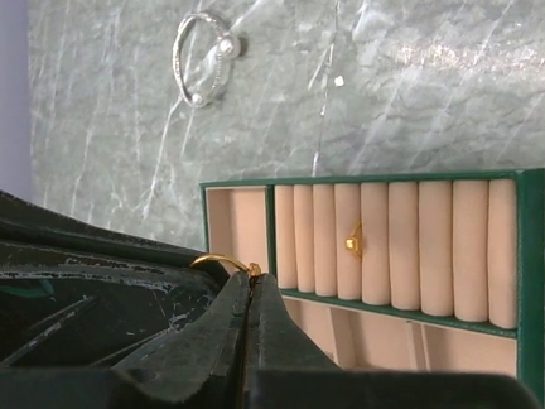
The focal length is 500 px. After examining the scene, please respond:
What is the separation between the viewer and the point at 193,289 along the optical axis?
5.68 inches

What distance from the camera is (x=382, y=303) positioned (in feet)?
0.81

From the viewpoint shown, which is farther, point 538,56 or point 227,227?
point 227,227

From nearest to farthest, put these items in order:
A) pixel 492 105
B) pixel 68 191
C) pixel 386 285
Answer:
pixel 492 105 < pixel 386 285 < pixel 68 191

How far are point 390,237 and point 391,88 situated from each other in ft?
0.25

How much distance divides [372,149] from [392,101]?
27 millimetres

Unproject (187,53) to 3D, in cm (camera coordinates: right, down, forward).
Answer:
(-6.6, -11.6, 38.5)

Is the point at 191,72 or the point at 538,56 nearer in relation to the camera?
the point at 538,56

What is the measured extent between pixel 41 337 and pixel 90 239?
0.03 meters

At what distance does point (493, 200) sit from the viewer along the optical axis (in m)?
0.20

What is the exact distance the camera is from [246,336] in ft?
0.32

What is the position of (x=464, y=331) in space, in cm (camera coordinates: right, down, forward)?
(9.1, 6.0, 23.1)

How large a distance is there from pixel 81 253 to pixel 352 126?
17.8cm

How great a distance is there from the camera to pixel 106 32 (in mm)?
478

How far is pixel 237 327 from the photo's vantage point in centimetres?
9.9

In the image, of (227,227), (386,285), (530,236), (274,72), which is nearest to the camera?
(530,236)

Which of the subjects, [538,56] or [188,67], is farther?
[188,67]

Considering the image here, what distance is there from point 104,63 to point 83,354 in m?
0.39

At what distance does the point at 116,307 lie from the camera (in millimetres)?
146

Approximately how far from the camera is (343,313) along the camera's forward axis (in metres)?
0.28

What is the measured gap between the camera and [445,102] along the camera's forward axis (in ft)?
0.78

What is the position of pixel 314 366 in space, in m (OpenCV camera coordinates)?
(0.007, 0.026, 0.080)

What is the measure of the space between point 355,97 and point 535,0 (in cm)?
9.7
